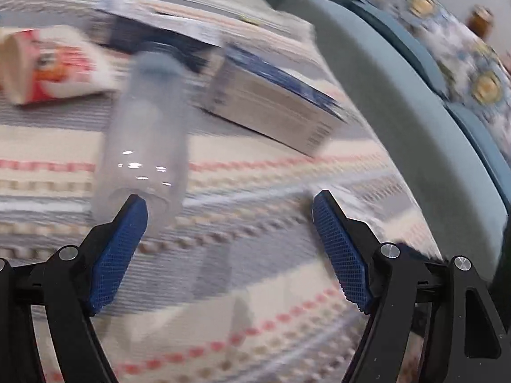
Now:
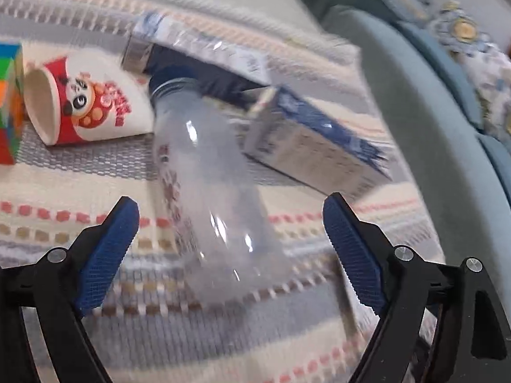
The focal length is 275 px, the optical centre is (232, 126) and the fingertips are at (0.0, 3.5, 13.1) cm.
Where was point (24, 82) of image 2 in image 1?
out of view
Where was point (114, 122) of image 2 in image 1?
[79, 79]
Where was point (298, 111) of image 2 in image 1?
[248, 63]
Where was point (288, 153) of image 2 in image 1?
[243, 104]
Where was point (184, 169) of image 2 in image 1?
[148, 125]
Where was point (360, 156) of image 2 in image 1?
[313, 101]
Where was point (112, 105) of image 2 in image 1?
[78, 63]
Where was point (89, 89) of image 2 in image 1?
[56, 50]
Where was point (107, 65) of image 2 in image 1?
[71, 35]
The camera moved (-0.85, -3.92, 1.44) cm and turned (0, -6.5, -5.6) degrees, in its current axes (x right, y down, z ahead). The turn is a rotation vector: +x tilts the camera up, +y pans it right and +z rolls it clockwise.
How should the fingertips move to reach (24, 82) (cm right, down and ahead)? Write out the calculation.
Same point in image 1: out of view, so can't triangulate
Estimated depth ≈ 13.5 cm
Right of the camera ≈ -13.1 cm
Down from the camera ≈ -2.8 cm
Offset = (right, down, depth) - fingertips = (-13.1, -2.8, 13.5) - (0.0, 3.5, 13.1) = (-13.1, -6.3, 0.4) cm
If I closed now, would that point be between the fingertips? no
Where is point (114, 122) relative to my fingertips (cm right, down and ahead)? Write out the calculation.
Same point in image 1: (79, 79)
Lens distortion: too large to triangulate
Estimated depth ≈ 16.0 cm
Right of the camera ≈ -7.3 cm
Down from the camera ≈ -0.2 cm
Offset = (right, down, depth) - fingertips = (-7.3, -0.2, 16.0) - (0.0, 3.5, 13.1) = (-7.3, -3.7, 2.9) cm
If I closed now, would that point be between the fingertips? no
